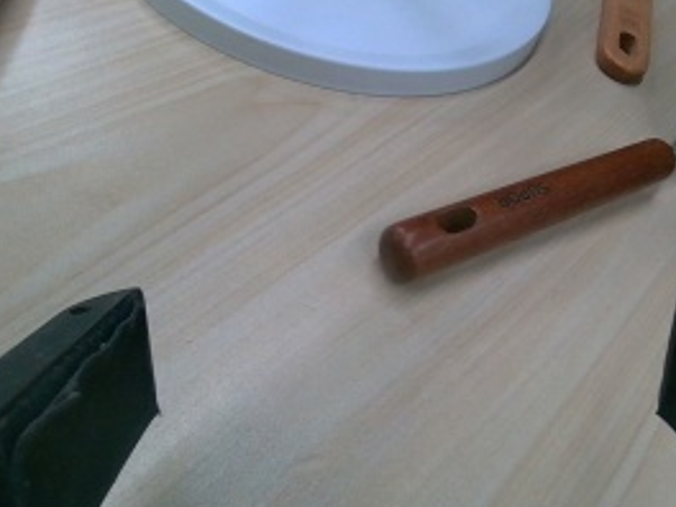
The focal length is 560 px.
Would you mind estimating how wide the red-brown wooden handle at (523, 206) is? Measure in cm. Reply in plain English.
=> Side to side, the width of the red-brown wooden handle at (523, 206) is about 1.6 centimetres.
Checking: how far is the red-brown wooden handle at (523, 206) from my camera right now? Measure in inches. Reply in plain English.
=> The estimated depth of the red-brown wooden handle at (523, 206) from the camera is 6.8 inches.
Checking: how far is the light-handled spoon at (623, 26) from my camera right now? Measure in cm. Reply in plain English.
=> The light-handled spoon at (623, 26) has a depth from the camera of 26.9 centimetres.
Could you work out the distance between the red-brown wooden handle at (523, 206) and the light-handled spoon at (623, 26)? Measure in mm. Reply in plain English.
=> The vector from the red-brown wooden handle at (523, 206) to the light-handled spoon at (623, 26) has a length of 160 millimetres.
